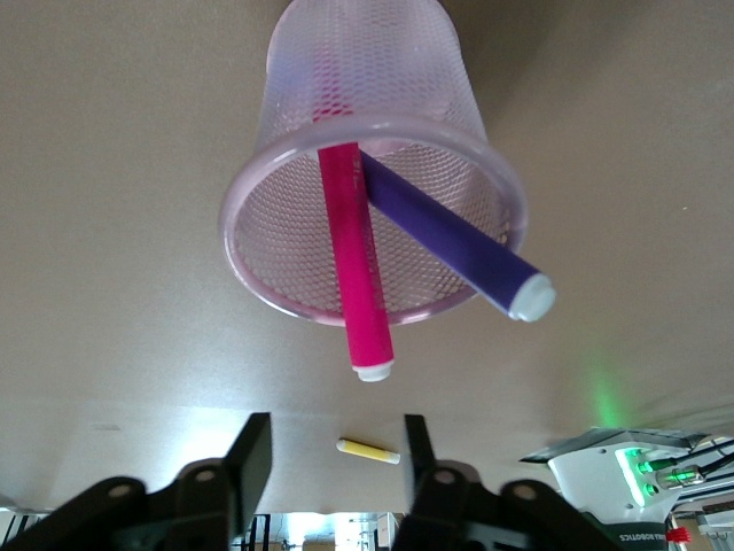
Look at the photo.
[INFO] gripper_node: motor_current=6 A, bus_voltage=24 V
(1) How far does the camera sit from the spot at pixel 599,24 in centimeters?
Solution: 17.6 centimeters
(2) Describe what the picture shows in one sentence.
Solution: A pale pink mesh cup holding a pink marker and a purple marker lies on a plain light surface, with a small yellow cylindrical object, black gripper fingers and part of a white robotic device with a green light nearby.
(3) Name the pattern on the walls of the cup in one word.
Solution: Mesh
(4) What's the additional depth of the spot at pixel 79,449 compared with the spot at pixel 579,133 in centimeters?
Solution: 40.5 centimeters
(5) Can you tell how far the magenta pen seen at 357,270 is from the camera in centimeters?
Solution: 12.3 centimeters
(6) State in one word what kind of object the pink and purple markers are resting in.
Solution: Cup
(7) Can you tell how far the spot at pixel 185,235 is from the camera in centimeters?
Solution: 26.7 centimeters
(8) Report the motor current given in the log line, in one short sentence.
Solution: The motor current is 6 A.
